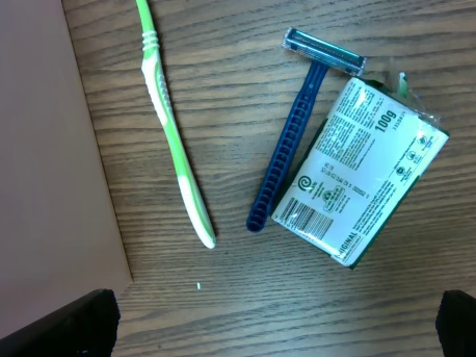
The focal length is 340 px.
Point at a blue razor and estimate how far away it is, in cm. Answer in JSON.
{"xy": [327, 55], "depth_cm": 17.2}
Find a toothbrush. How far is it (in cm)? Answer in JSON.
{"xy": [152, 64], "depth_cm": 18.9}
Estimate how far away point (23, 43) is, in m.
0.163
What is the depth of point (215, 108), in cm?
20.0
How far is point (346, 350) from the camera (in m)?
0.226
